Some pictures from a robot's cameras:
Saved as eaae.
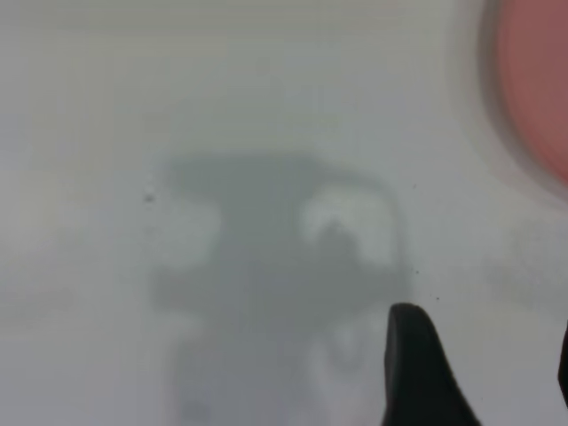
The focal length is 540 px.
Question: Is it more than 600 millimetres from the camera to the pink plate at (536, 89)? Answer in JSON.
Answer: {"answer": false}

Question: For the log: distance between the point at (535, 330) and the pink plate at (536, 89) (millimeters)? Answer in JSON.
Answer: {"answer_mm": 149}

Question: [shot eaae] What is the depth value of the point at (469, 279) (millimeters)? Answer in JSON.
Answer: {"answer_mm": 341}

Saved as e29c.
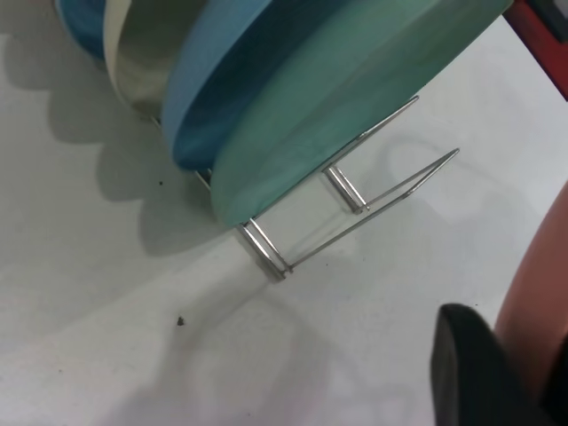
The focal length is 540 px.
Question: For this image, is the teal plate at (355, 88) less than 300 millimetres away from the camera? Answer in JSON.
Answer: {"answer": true}

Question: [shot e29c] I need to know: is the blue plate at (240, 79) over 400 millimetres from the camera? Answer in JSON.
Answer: {"answer": false}

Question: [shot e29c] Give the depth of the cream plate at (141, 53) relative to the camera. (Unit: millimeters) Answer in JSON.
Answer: {"answer_mm": 214}

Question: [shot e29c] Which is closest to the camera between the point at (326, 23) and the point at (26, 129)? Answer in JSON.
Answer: {"answer": "point at (326, 23)"}

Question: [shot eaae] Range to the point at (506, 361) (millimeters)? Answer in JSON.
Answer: {"answer_mm": 343}

